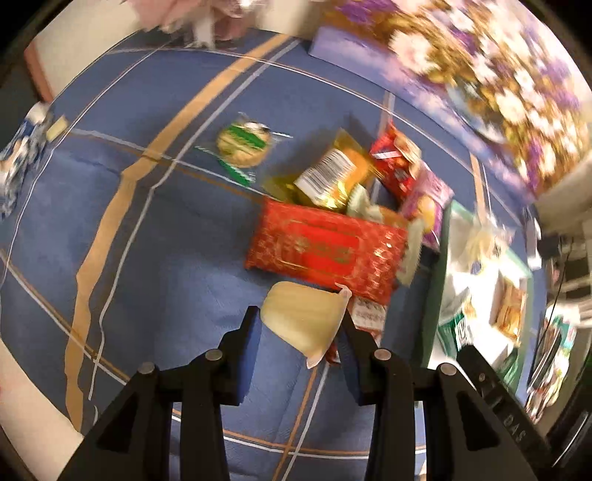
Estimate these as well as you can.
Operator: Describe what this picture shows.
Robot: A black two-part gripper reaches toward a pile of colourful snack packets on a blue cloth with tan and white lines, with a floral picture and a tray of more packets nearby.
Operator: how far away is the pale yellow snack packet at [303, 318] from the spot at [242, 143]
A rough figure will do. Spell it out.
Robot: seventeen centimetres
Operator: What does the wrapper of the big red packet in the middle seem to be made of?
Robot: It seems to be made of shiny plastic film.
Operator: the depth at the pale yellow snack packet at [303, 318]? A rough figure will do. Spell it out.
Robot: ten centimetres
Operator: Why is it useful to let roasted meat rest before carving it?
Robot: Resting helps the meat hold on to its juices when it is cut.
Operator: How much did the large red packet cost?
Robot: Can't tell from the photo.
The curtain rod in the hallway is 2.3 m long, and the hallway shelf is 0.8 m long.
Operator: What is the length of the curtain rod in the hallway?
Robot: 2.3 m
